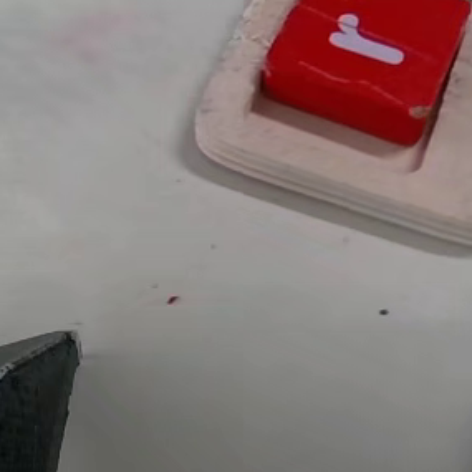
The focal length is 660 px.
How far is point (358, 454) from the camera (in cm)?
10.4
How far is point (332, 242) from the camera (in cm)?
12.1
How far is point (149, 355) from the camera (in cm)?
11.0
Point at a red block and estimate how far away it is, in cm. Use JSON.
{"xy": [363, 53], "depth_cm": 11.6}
